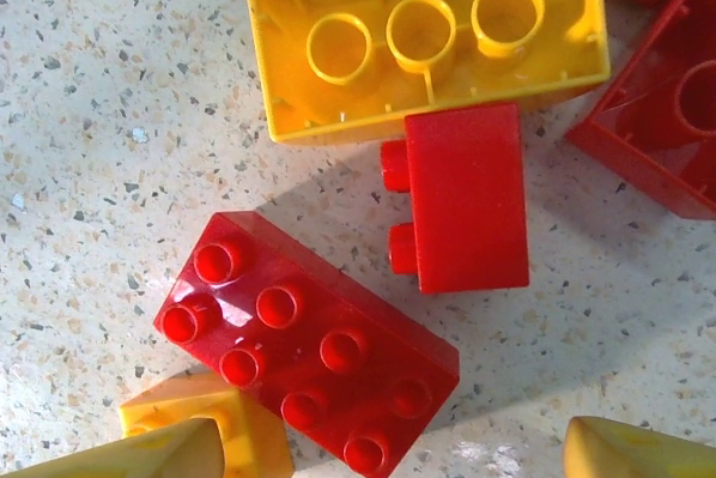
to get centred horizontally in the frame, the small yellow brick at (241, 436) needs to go right.
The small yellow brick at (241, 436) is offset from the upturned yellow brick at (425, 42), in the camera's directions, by 0.04 m left, 0.08 m down and 0.02 m forward.
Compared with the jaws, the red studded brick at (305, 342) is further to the left in the image.
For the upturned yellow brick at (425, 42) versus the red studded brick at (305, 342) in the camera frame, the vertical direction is up.
